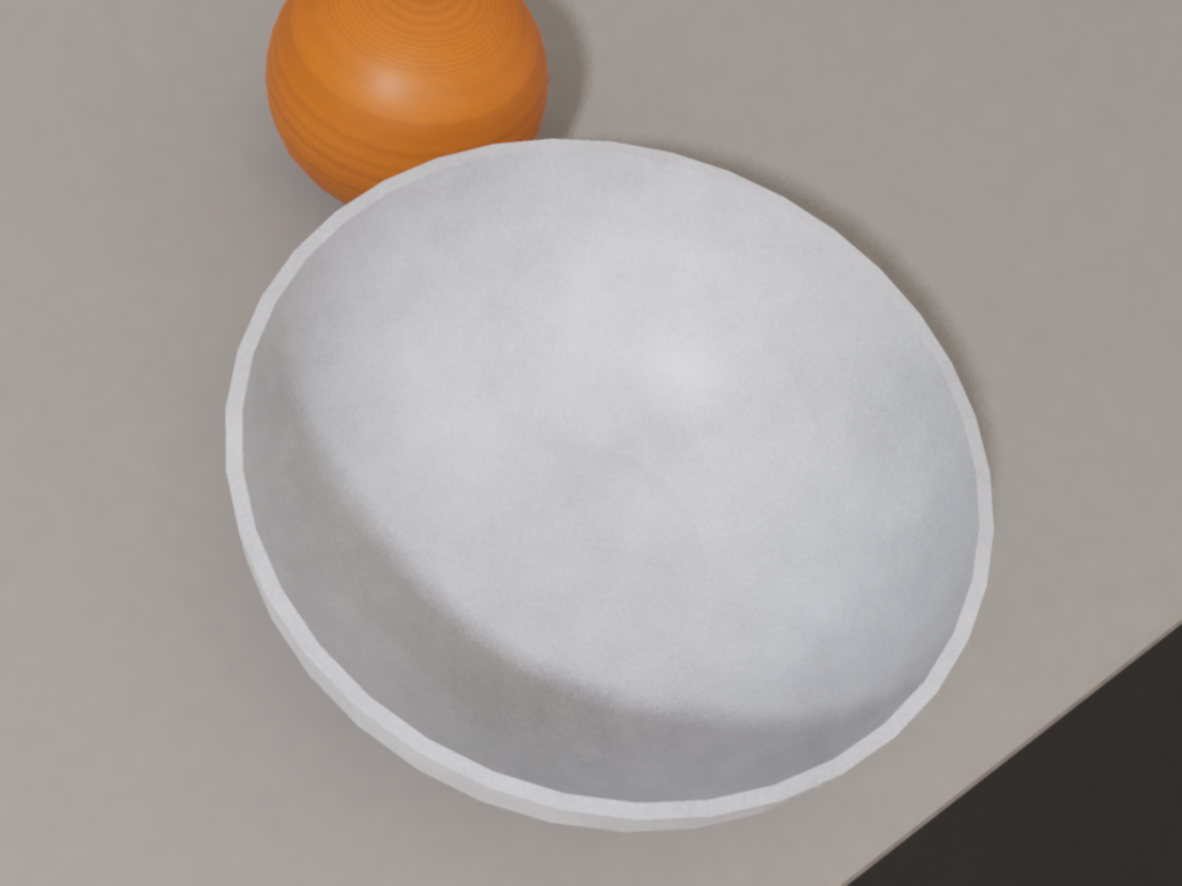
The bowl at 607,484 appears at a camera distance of 389 millimetres.
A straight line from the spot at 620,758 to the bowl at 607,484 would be 68 millimetres long.
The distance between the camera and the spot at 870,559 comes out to 370 millimetres.
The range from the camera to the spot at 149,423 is 378 millimetres.
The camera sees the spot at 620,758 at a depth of 349 millimetres.
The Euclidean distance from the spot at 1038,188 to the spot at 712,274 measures 126 millimetres.
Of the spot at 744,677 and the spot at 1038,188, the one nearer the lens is the spot at 744,677.
